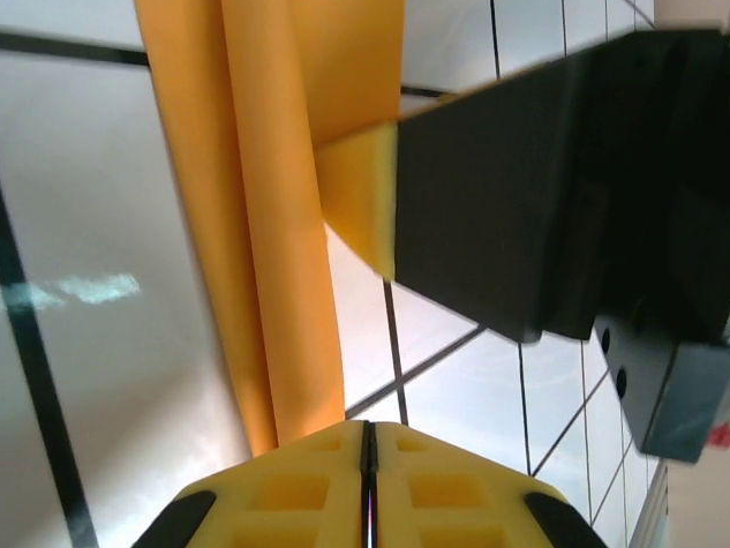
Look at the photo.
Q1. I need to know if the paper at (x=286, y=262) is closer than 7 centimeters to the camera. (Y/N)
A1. N

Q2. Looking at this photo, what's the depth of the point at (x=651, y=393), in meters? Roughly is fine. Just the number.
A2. 0.08

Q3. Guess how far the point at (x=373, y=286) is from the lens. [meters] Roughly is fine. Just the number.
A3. 0.15

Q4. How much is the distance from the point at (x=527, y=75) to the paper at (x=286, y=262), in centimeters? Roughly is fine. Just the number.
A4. 6

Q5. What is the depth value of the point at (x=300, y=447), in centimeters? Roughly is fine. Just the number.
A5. 8

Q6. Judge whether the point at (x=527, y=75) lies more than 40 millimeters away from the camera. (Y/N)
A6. Y

